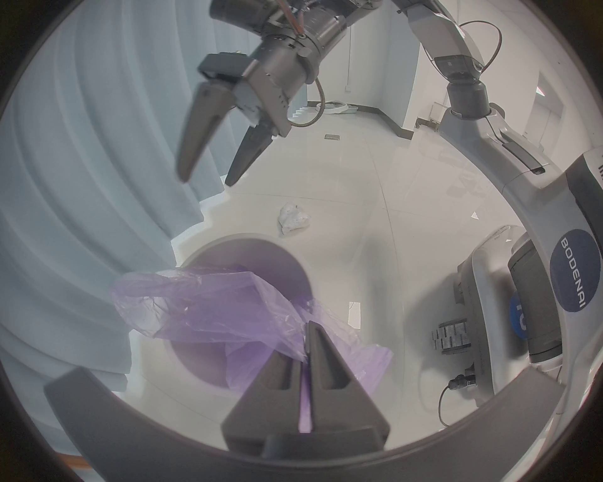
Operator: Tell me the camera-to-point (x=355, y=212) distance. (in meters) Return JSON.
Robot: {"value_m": 0.626}
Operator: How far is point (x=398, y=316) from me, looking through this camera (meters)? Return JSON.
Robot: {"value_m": 0.386}
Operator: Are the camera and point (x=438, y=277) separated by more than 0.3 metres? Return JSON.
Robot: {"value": true}
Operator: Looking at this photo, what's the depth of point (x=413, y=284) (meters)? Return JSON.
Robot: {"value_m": 0.437}
